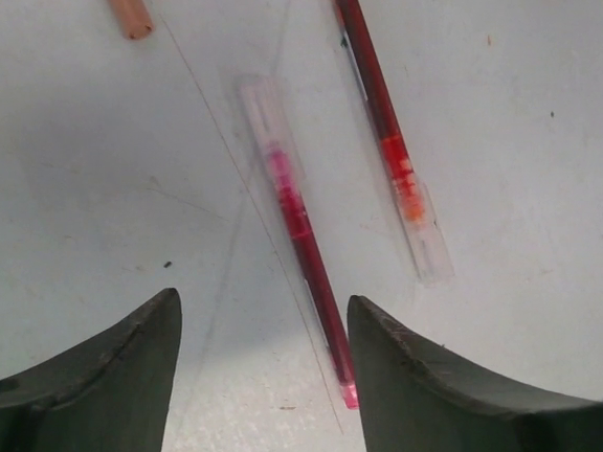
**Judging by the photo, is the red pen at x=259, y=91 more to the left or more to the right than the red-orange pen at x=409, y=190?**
left

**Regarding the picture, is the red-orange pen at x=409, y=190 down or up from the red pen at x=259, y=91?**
down

